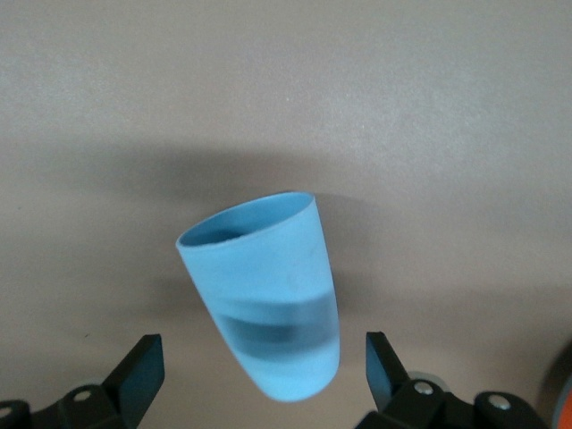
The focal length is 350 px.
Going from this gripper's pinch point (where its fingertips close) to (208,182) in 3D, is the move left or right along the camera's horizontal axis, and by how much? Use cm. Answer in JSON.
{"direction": "left", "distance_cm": 3.9}

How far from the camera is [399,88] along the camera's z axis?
0.20m

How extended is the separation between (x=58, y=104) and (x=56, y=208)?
0.216ft

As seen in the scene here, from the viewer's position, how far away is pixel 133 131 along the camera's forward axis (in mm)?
211

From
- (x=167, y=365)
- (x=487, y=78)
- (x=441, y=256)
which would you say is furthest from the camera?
(x=167, y=365)

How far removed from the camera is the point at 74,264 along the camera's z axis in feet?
0.76

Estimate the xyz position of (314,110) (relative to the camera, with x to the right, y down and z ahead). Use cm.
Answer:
(1.5, -6.2, 20.4)

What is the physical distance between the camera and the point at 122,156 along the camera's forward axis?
8.43 inches

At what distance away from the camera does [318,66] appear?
198 mm

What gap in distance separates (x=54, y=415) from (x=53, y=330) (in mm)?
173

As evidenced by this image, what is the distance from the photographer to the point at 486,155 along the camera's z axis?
0.20m

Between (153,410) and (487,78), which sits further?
(153,410)

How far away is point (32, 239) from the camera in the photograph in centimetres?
22.8

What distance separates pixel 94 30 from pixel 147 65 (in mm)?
36

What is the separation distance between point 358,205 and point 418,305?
7.9 centimetres

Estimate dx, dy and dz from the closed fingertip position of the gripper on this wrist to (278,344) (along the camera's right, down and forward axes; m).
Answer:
(0.006, 0.005, 0.011)

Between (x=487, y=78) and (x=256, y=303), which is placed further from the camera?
(x=487, y=78)

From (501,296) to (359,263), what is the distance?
95 mm

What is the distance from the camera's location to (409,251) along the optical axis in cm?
21.9

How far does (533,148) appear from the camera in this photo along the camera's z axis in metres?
0.20

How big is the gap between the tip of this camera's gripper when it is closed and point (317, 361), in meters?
0.04

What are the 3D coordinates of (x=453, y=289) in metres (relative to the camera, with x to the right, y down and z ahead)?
(0.107, 0.047, 0.223)

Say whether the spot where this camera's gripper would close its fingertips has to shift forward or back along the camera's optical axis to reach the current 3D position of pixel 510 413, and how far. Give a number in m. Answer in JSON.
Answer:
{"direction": "back", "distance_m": 0.073}

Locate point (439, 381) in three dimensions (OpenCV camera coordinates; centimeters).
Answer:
(7.5, 8.2, 17.0)

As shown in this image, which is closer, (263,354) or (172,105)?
(263,354)

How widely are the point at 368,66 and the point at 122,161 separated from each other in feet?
0.52

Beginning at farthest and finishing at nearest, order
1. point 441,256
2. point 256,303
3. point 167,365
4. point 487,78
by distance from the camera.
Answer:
point 167,365, point 441,256, point 487,78, point 256,303
